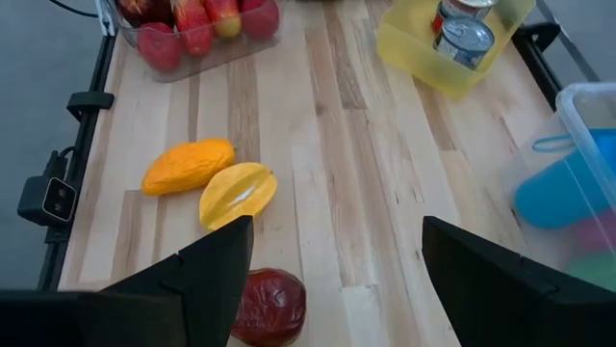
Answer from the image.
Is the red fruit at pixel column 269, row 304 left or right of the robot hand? left
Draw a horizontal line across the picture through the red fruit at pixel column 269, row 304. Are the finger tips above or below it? above
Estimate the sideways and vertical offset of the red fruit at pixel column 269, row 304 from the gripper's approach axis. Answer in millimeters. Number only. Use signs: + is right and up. [-48, -160]
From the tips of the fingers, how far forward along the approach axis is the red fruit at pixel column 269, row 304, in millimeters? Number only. 135
